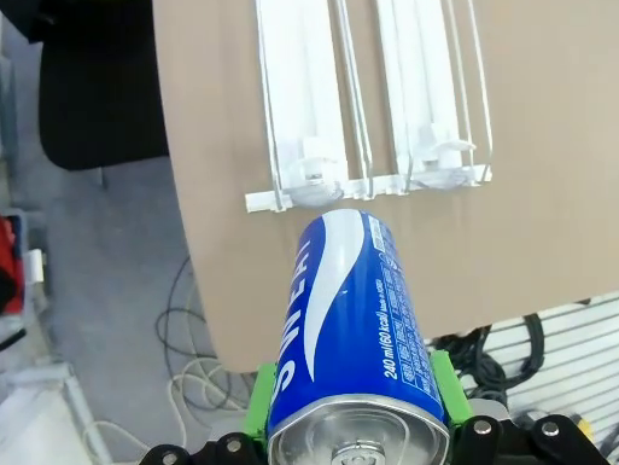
The spot at pixel <596, 76> nearer to the lens than the spot at pixel <99, 448>?

Yep.

The spot at pixel <66, 163> nearer to the lens than the spot at pixel <356, 355>?

Nope.

Could you estimate how far the dispenser seen at <415, 81> is from the camera? I need it in cm.

About 40.5 cm.

